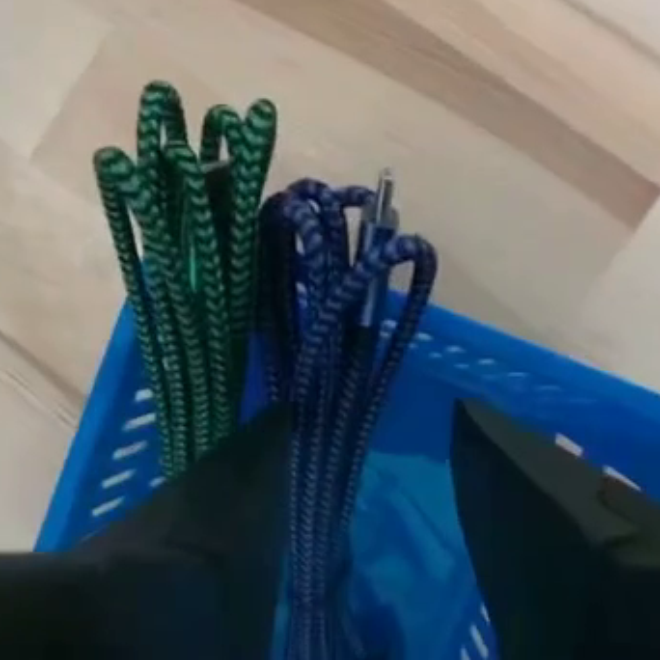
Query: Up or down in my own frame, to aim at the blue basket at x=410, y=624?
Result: down
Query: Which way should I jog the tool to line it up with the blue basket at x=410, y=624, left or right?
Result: right
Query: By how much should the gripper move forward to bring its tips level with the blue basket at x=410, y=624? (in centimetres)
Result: 3.3
